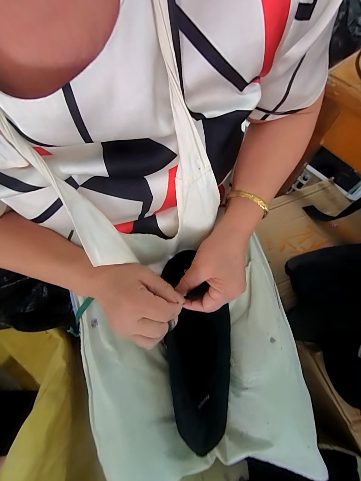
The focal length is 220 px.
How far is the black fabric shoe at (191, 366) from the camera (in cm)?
30.9
